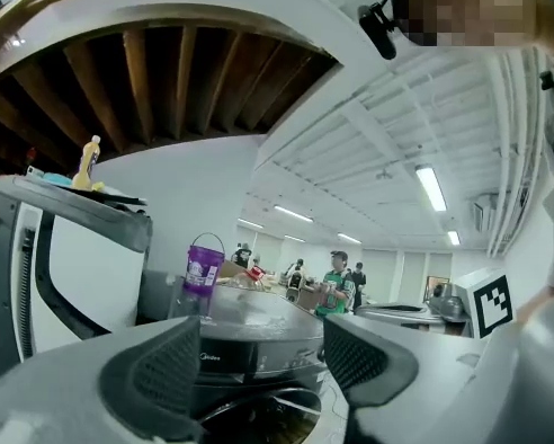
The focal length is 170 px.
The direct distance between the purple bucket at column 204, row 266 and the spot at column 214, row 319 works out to 0.27 m.
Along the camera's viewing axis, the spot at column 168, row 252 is 1.44 m out.
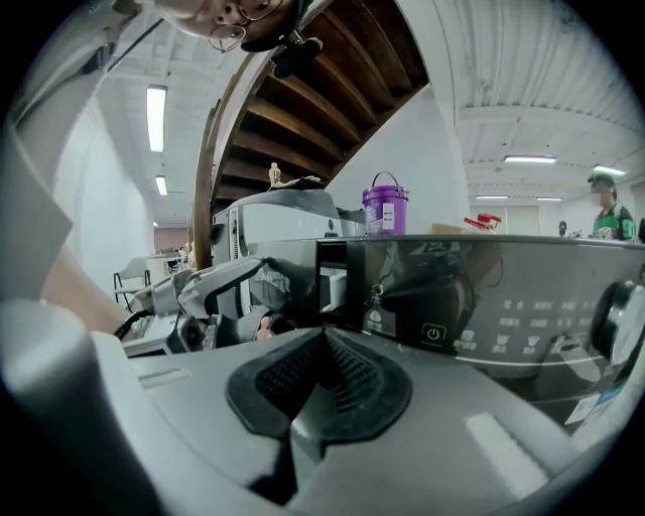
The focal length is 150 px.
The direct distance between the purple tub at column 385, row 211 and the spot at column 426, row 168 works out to 1.22 m.
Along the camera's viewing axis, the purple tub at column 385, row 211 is 0.46 m out.
